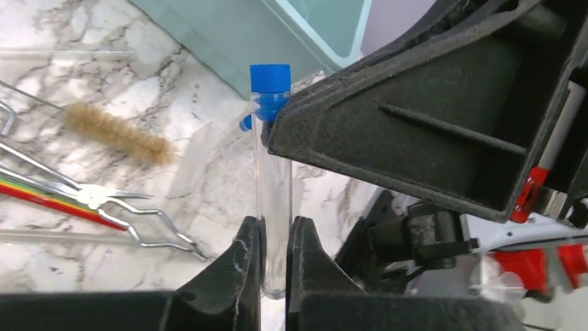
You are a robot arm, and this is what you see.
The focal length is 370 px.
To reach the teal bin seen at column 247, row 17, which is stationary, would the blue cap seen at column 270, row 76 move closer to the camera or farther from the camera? farther
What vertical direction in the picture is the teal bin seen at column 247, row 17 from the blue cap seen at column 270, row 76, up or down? up
